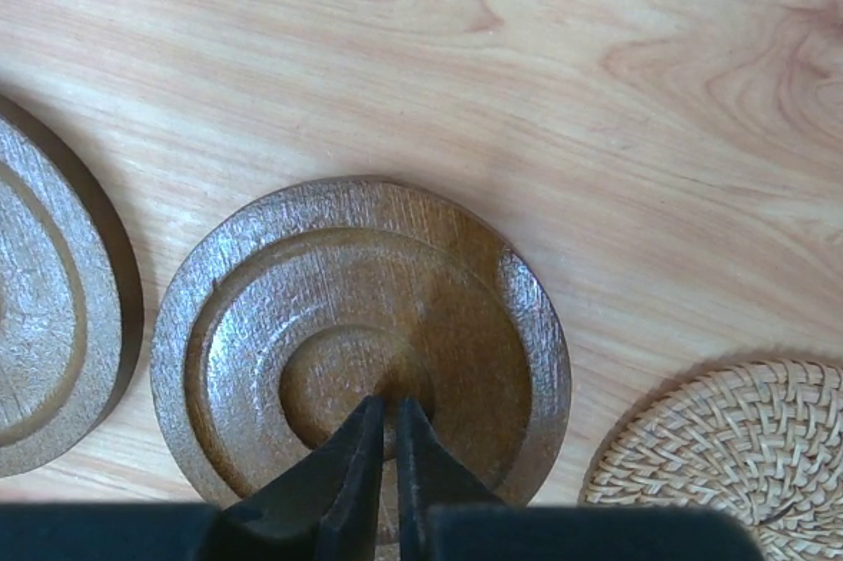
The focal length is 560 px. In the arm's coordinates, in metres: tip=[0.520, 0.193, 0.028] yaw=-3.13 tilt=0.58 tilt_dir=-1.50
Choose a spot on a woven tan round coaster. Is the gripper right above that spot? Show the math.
Woven tan round coaster: pixel (766, 442)
Spot straight below the gripper: (391, 402)
Offset right in the picture ≈ 0.104 m
Offset up in the picture ≈ -0.009 m
Picture right, in the arm's axes = (cos(yaw), sin(yaw)) = (cos(-3.13), sin(-3.13)) = (-1.000, -0.012)
Picture up, in the arm's axes = (-sin(yaw), cos(yaw)) = (0.012, -1.000)
Move = offset right * picture right + offset up * picture up = 0.104 * (-1.000, -0.012) + (-0.009) * (0.012, -1.000) = (-0.104, 0.008) m
Target = tip + move = (0.520, 0.193) + (-0.104, 0.008) = (0.416, 0.201) m
Distance to move = sqrt((-0.104)^2 + 0.008^2) = 0.104 m
Lined up (within 0.02 m)? 0.104 >= 0.02, so no
